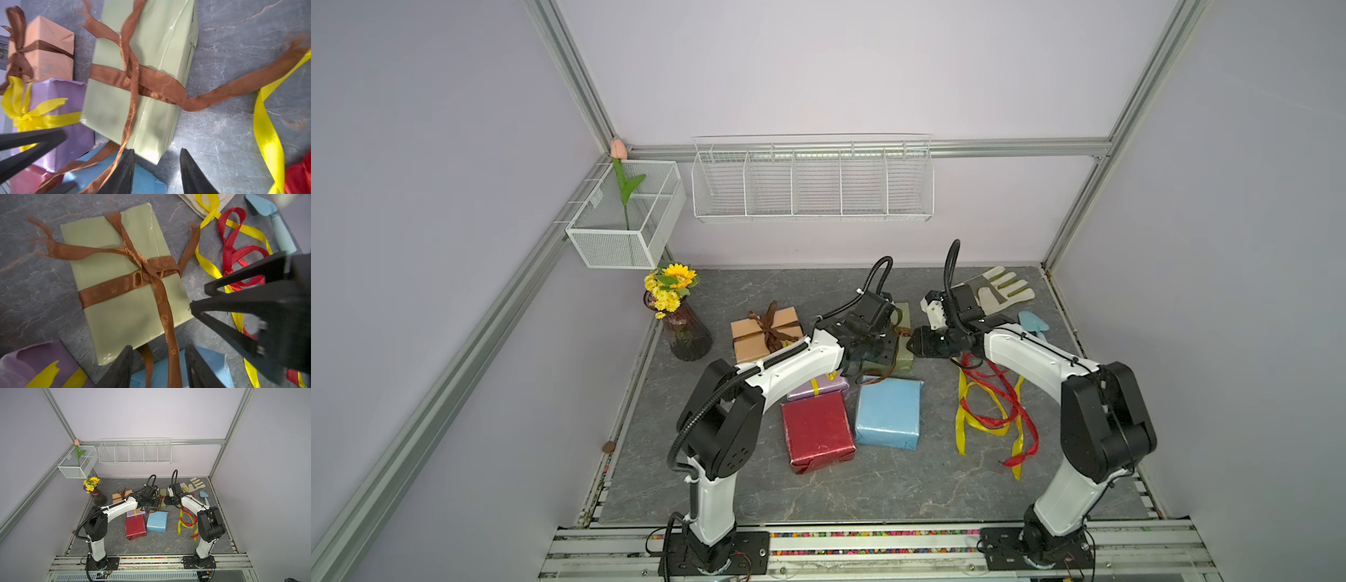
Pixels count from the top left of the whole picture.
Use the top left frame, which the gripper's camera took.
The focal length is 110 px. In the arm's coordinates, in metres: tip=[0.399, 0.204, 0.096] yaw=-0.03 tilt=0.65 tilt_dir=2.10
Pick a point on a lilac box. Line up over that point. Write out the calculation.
Lilac box: pixel (67, 94)
Going straight down, the gripper lands at: (164, 146)
Offset right in the image ≈ -0.178 m
Offset up in the image ≈ 0.056 m
Image right, in the arm's axes = (cos(yaw), sin(yaw)) = (cos(-0.03), sin(-0.03)) = (1.000, -0.030)
Image up, in the arm's axes = (-sin(yaw), cos(yaw)) = (0.030, 1.000)
Move = offset right × image right + offset up × image up = -0.178 × (1.000, -0.030) + 0.056 × (0.030, 1.000) = (-0.176, 0.061) m
Goal = tip + move = (0.399, 0.204) + (-0.176, 0.061) = (0.223, 0.265) m
Distance to move = √((-0.176)² + 0.061²) = 0.186 m
Lined up already (within 0.02 m)? 0.186 ≥ 0.02, so no
